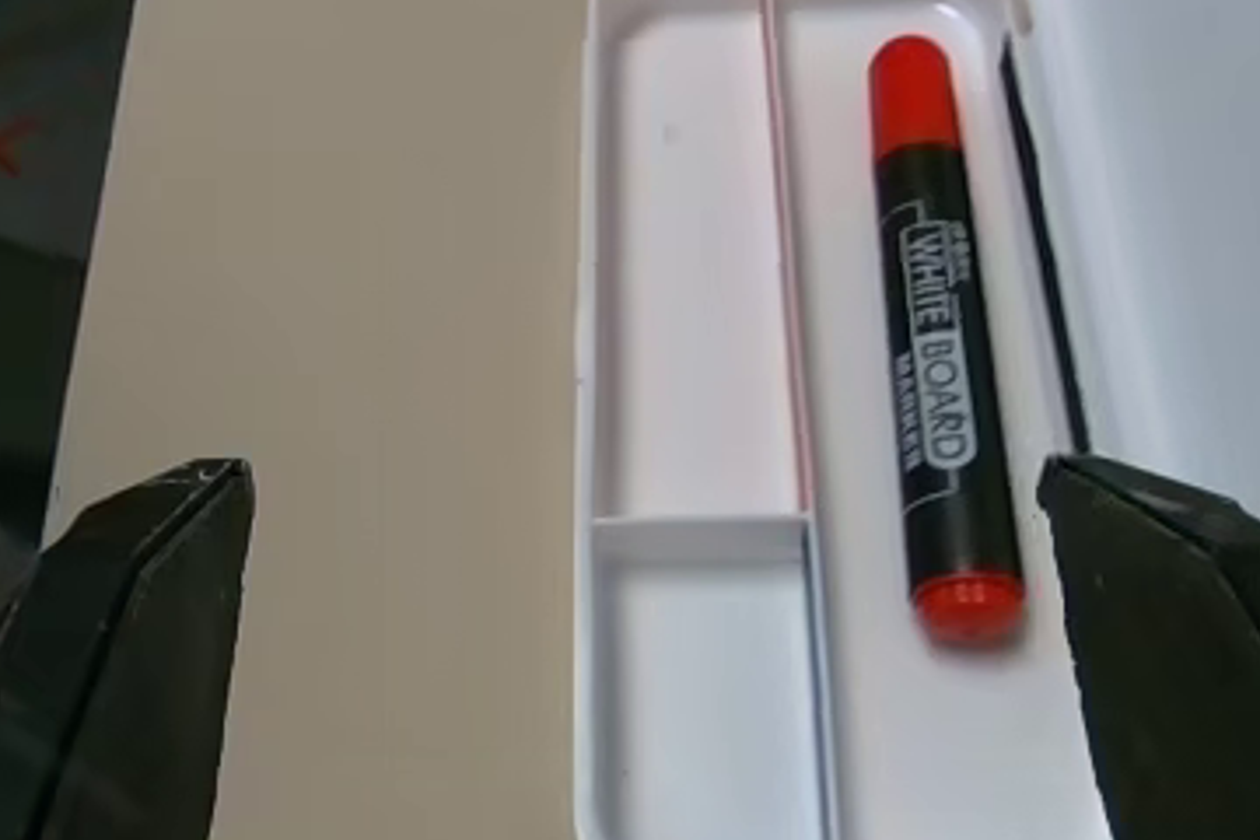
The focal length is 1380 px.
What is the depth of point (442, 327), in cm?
26.3
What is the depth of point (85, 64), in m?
1.306
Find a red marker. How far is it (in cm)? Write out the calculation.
Location: (960, 533)
Edges: (890, 347), (984, 335)
Span in the image = √((984 - 890)² + (347 - 335)²) = 95 px
Real span ≈ 1.5 cm
Depth = focal length × real span / span in the image = 1380 × 1.5 / 95 = 21.8 cm
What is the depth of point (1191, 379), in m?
0.214
